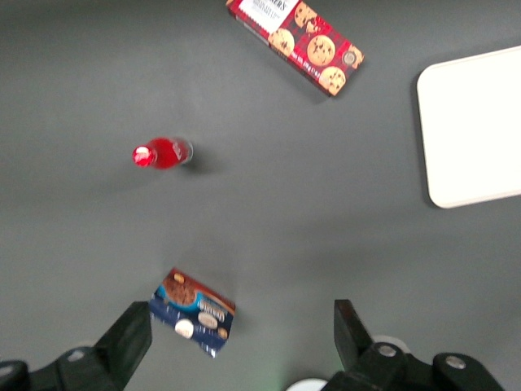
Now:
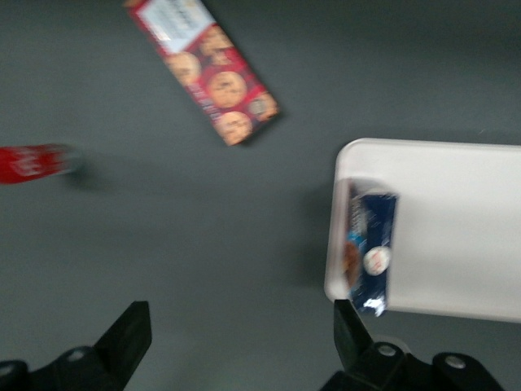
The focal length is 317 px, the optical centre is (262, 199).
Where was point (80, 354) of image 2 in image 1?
on the gripper
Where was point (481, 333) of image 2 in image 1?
out of view
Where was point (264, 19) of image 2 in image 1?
out of view
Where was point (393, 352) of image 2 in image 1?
on the gripper
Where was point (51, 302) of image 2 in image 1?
hidden
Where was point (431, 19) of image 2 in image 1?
out of view
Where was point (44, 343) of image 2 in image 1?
hidden
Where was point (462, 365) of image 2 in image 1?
on the gripper
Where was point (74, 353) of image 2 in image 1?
on the gripper
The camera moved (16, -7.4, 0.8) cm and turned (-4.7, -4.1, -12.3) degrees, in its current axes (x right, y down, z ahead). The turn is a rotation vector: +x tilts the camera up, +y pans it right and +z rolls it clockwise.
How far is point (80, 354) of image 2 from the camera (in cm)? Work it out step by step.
Match in image 1: it moves with the camera, so can't triangulate
Depth: about 10.4 cm
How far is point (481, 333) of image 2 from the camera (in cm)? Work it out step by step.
Match in image 1: out of view, so can't triangulate
Depth: about 49.0 cm
